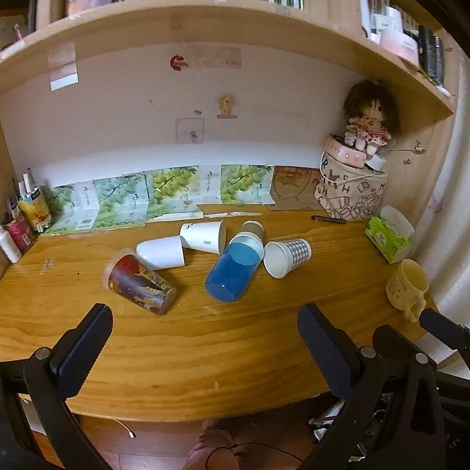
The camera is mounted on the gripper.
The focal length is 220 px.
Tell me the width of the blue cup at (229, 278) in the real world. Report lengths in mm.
Roughly 68 mm.
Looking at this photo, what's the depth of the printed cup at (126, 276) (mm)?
About 344 mm.
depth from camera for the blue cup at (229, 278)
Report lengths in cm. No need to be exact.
37 cm or so.
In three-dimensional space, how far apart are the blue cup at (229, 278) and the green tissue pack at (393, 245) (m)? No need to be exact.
~0.44 m
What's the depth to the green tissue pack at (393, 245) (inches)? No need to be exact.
I'd estimate 16 in.
